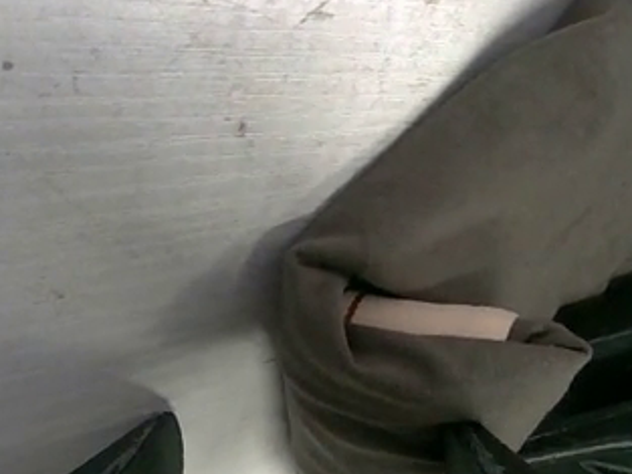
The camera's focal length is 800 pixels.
Is the distance from the camera to the spot at pixel (372, 27) greater than the distance to the spot at pixel (41, 158)? Yes
Checking: how far is the spot at pixel (332, 53) from my camera right now, in inches? Approx. 5.0 inches
Between the spot at pixel (75, 120) and the spot at pixel (596, 331), what's the distance, in inches? Approx. 5.4 inches
How far from the camera would you say the spot at pixel (596, 331) is, in inches? Approx. 7.5 inches
Which of the spot at pixel (352, 241) and the spot at pixel (75, 120) is at the front, depth-wise? The spot at pixel (75, 120)
